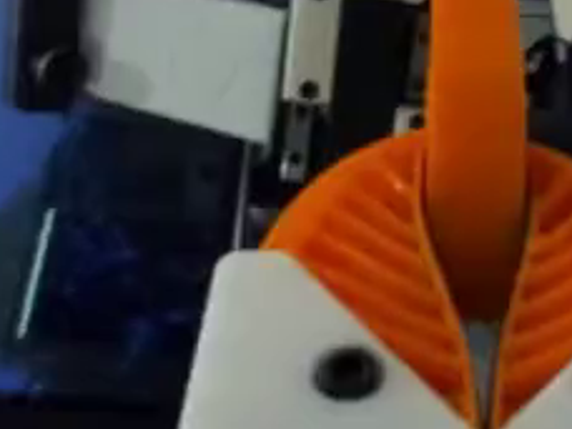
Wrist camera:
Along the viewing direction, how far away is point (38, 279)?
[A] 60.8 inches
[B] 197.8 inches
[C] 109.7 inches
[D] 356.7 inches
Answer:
[C] 109.7 inches
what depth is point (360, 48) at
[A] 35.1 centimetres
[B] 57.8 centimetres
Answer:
[A] 35.1 centimetres
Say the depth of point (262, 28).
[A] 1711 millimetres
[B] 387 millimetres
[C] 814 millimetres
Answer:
[B] 387 millimetres
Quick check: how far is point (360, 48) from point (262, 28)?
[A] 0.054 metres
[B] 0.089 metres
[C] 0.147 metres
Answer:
[A] 0.054 metres
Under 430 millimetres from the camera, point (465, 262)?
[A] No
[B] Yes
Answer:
[B] Yes
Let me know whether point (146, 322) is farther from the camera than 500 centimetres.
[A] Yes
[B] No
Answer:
[B] No
